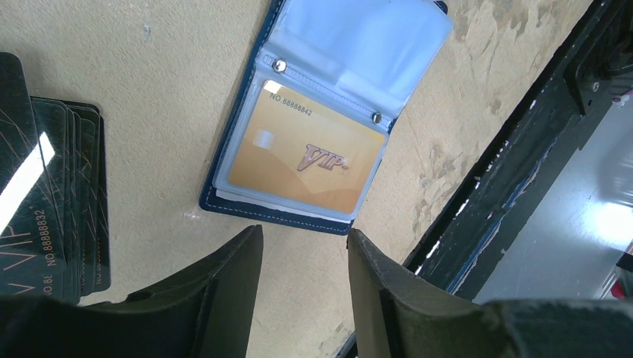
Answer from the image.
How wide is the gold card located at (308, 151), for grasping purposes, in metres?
About 0.053 m.
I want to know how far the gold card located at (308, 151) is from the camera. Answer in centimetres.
About 17.4 cm.
